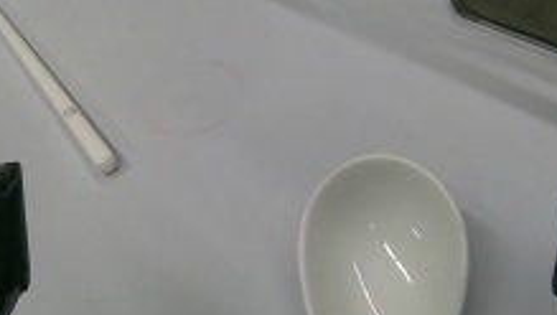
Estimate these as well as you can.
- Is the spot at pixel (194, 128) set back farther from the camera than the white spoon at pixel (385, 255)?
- yes
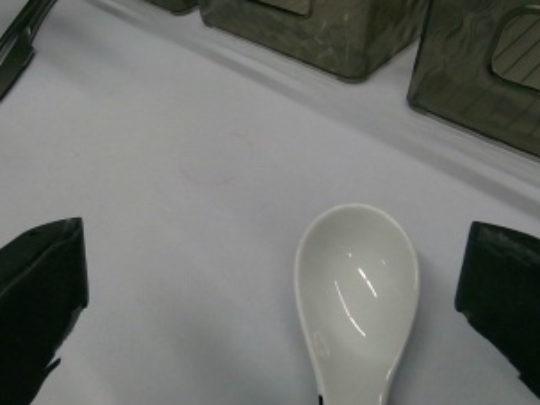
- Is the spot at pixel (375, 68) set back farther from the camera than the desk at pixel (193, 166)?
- yes
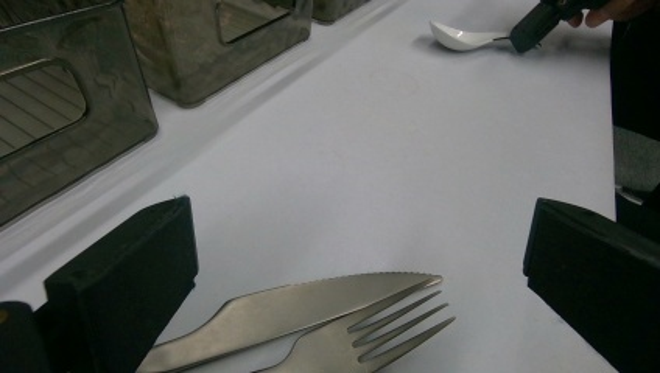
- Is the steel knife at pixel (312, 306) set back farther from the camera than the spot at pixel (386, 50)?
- no
